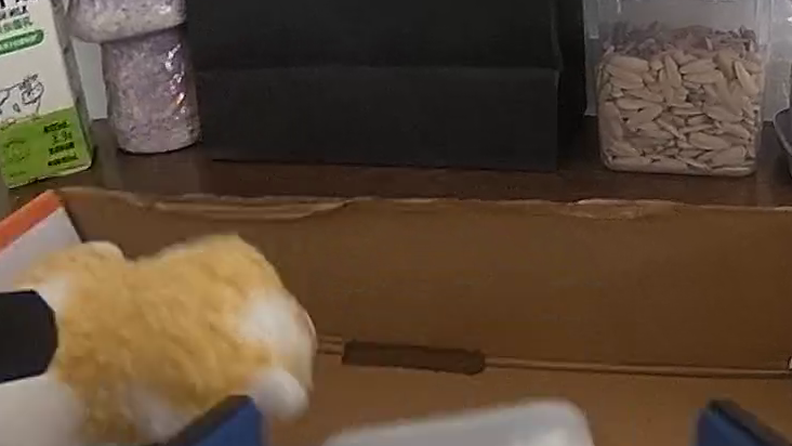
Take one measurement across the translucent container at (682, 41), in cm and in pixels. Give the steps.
Actual span: about 10.1 cm
Edge pixels: (594, 76), (768, 62)
Apparent span = sqrt((768 - 594)^2 + (76 - 62)^2) = 175 px
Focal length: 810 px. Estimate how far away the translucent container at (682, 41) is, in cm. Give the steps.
Distance = focal length * actual span / apparent span = 810 * 10.1 / 175 = 46.7 cm
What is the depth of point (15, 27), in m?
0.498
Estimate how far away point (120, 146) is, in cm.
59.0
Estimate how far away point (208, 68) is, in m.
0.532
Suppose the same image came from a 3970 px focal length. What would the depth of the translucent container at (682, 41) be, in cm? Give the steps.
Distance = focal length * actual span / apparent span = 3970 * 10.1 / 175 = 229.1 cm
